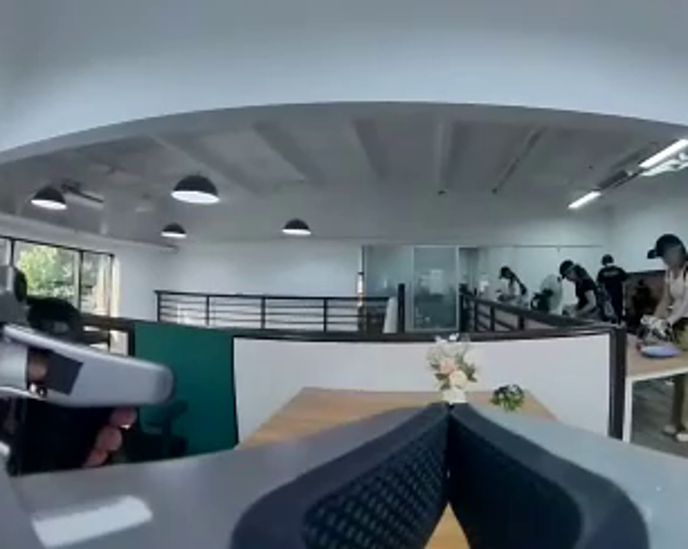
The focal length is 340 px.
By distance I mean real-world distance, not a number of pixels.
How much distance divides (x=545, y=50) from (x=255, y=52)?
163.1cm

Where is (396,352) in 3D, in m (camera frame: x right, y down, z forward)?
(0.220, 0.341, 1.476)

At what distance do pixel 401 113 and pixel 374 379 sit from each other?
133.3 cm

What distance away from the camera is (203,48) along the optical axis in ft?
6.010

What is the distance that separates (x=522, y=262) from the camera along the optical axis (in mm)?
5597

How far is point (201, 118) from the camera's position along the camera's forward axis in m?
1.894

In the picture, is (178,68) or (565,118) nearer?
(565,118)

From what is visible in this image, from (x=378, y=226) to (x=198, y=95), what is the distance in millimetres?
4762

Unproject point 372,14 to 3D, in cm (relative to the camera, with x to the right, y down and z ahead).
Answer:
(7.4, -142.7, 160.2)

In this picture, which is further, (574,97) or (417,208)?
(417,208)

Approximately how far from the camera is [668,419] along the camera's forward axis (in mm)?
1910

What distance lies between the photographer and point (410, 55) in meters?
1.552

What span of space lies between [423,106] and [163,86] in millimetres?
1572

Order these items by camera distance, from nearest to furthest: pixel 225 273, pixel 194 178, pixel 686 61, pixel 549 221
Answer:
pixel 686 61 → pixel 194 178 → pixel 549 221 → pixel 225 273

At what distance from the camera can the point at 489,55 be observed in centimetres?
146.4

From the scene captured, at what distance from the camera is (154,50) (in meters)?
1.925

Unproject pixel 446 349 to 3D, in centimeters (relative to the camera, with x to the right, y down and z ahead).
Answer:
(26.7, 20.8, 88.5)

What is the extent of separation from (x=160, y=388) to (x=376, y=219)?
6303mm

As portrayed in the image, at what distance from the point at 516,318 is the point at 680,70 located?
8.371 ft

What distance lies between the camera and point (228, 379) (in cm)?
166.2

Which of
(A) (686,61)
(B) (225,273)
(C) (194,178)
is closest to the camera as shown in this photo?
(A) (686,61)

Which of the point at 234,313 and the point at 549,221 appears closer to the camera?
the point at 549,221

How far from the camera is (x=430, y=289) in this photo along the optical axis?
6396mm
